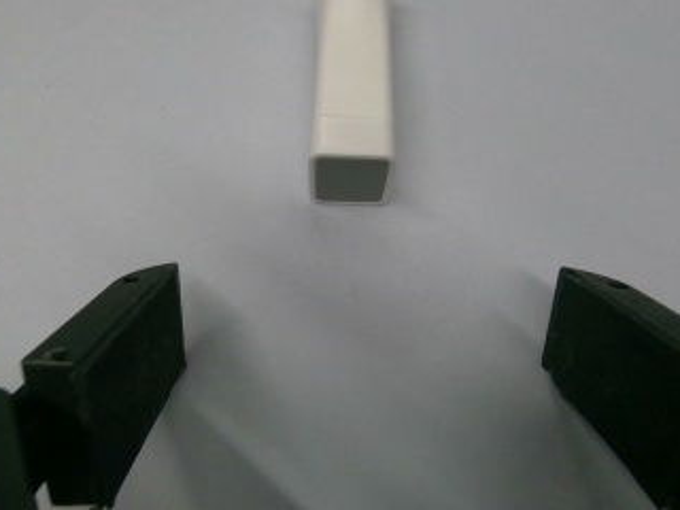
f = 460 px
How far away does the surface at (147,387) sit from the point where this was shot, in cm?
about 7.2cm

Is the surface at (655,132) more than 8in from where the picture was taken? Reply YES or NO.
NO

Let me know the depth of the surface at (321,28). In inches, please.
about 4.9in

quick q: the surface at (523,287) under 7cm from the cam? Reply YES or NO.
NO

